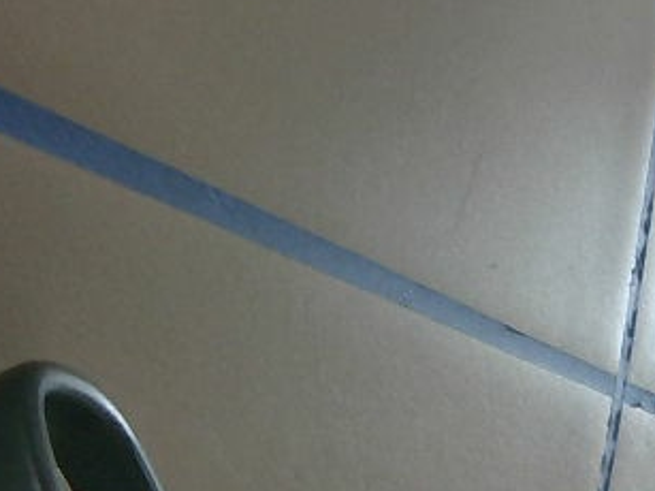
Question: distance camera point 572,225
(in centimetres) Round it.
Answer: 42

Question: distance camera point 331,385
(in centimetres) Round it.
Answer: 31

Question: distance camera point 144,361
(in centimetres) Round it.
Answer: 26

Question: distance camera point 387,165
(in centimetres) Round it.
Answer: 33

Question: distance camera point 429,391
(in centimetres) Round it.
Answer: 35

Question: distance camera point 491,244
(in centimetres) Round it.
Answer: 37

